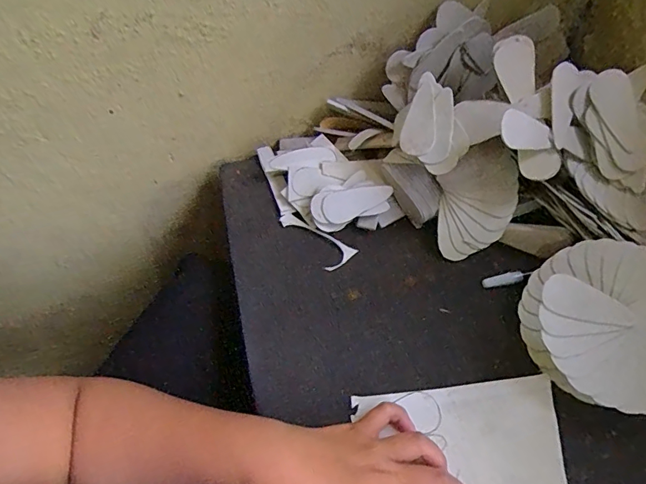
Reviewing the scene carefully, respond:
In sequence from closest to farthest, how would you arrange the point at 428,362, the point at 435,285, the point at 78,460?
the point at 78,460, the point at 428,362, the point at 435,285

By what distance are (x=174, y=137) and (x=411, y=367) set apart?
0.343 m

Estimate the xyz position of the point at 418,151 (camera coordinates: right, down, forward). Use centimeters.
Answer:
(8.7, -8.2, 39.6)

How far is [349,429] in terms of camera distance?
33.6 centimetres

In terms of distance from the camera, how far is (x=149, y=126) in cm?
46.0

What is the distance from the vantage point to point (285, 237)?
1.454 ft

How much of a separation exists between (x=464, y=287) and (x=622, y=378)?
0.457ft

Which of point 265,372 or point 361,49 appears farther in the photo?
point 361,49

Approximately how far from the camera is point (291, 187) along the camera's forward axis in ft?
1.479

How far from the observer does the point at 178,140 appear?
484 mm

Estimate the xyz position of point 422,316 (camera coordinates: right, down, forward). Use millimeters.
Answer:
(92, 68, 402)

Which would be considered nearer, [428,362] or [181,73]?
[428,362]

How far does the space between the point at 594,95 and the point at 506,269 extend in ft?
0.549

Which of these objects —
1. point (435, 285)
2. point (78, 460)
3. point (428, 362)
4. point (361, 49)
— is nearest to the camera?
point (78, 460)

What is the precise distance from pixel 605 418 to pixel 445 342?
13.2 centimetres

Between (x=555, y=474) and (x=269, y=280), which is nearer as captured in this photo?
(x=555, y=474)

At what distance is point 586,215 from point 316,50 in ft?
0.981

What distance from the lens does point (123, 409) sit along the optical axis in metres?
0.351

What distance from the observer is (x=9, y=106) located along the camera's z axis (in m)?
0.406

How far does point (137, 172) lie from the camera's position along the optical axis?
1.641 ft

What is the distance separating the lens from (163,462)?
0.321 m

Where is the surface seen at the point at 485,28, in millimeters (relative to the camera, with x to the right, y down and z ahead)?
(160, -211, 432)

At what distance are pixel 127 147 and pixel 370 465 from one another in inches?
15.41
